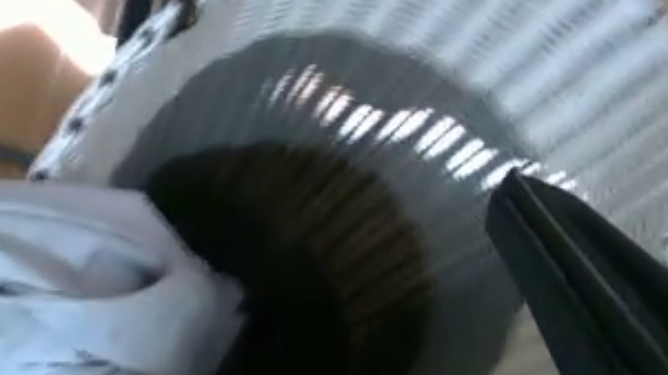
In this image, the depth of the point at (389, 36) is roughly 26.0 inches.
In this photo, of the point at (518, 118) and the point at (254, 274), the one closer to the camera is the point at (518, 118).
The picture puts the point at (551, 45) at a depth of 25.9 inches.
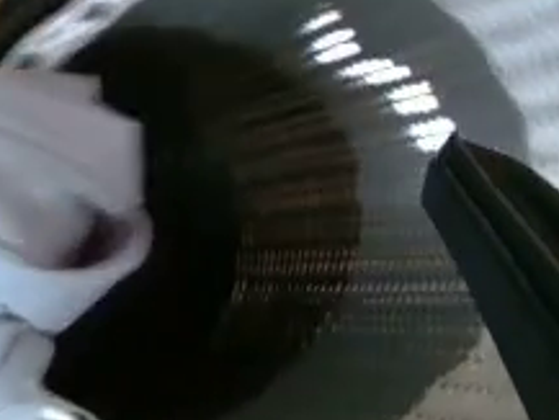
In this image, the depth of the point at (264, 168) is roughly 31.9 inches.
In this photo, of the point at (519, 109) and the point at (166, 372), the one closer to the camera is the point at (519, 109).
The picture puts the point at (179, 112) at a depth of 30.1 inches.
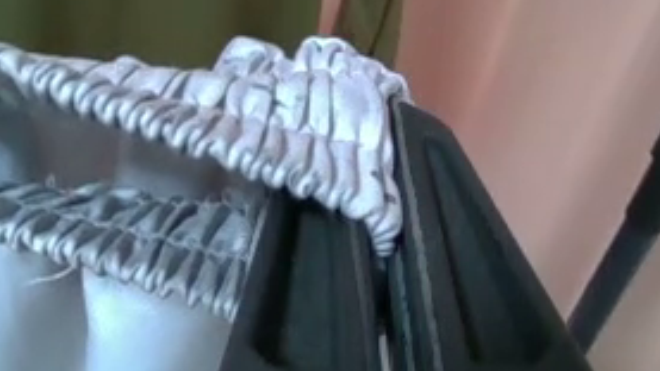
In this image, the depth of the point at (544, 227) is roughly 32.8 inches.
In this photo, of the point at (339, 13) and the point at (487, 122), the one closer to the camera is the point at (339, 13).
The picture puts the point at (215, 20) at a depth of 24.8 inches.
